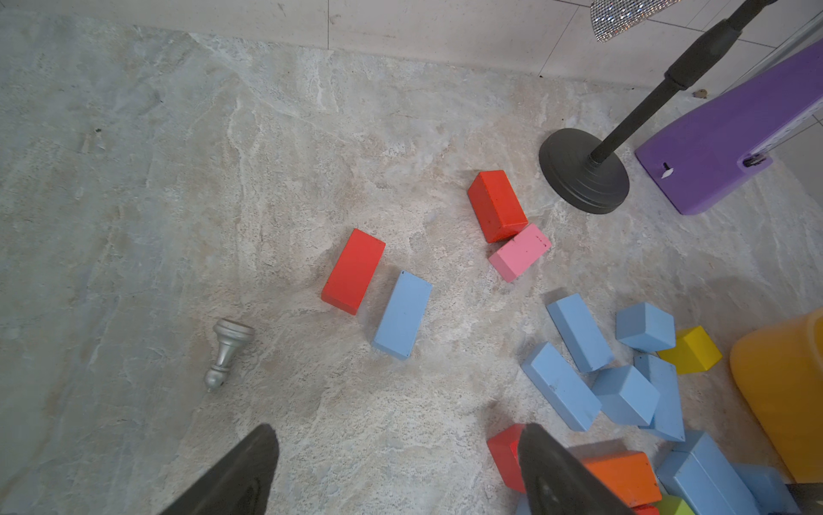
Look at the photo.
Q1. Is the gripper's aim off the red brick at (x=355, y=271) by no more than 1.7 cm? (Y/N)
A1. N

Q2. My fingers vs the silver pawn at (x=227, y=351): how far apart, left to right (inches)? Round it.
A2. Just about 4 in to the left.

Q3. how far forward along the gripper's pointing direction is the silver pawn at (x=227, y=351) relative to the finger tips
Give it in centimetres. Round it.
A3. Something like 8 cm.

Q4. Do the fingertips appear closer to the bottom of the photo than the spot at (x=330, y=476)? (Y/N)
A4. N.

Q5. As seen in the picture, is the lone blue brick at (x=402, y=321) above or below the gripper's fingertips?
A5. The lone blue brick at (x=402, y=321) appears above the gripper's fingertips in the picture.

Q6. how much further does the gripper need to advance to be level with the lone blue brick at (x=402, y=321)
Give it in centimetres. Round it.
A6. 11 cm from the fingertips.

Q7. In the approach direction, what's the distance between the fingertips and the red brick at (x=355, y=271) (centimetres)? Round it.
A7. Around 13 cm forward.

